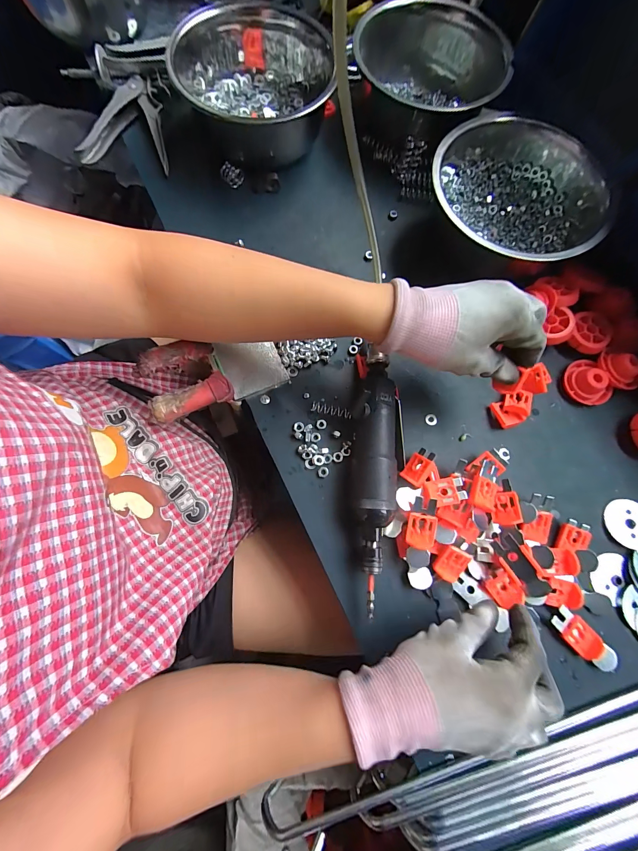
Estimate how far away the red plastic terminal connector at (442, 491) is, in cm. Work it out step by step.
Edges: (422, 494), (462, 483)
Real span ≈ 3.9 cm
Apparent span = √((462 − 422)² + (494 − 483)²) = 41 px
Focal length ≈ 320 px
Distance from the camera = focal length × real span ÷ apparent span = 320 × 3.9 ÷ 41 = 30.4 cm
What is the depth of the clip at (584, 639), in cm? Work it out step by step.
Edges: (556, 612), (614, 671)
Real span ≈ 7.4 cm
Apparent span = √((614 − 556)² + (671 − 612)²) = 83 px
Distance from the camera = focal length × real span ÷ apparent span = 320 × 7.4 ÷ 83 = 28.5 cm
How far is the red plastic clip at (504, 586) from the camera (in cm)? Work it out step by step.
Edges: (492, 561), (524, 601)
Real span ≈ 4.7 cm
Apparent span = √((524 − 492)² + (601 − 561)²) = 51 px
Distance from the camera = focal length × real span ÷ apparent span = 320 × 4.7 ÷ 51 = 29.5 cm
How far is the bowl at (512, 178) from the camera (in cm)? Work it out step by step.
Edges: (433, 188), (612, 188)
Real span ≈ 18.9 cm
Apparent span = 612 − 433 = 179 px
Distance from the camera = focal length × real span ÷ apparent span = 320 × 18.9 ÷ 179 = 33.8 cm
